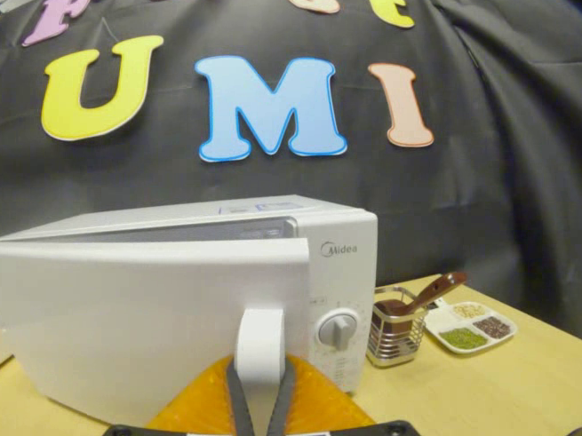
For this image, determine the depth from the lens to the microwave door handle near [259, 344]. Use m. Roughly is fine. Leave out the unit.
0.12

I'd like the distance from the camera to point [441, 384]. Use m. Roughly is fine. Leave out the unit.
0.30

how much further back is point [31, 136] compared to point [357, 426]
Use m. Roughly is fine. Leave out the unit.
0.38

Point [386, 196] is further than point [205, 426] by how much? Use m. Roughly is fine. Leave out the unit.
0.67

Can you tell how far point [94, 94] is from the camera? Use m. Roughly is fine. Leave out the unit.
0.51

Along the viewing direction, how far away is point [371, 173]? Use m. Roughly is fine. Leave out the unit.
0.73

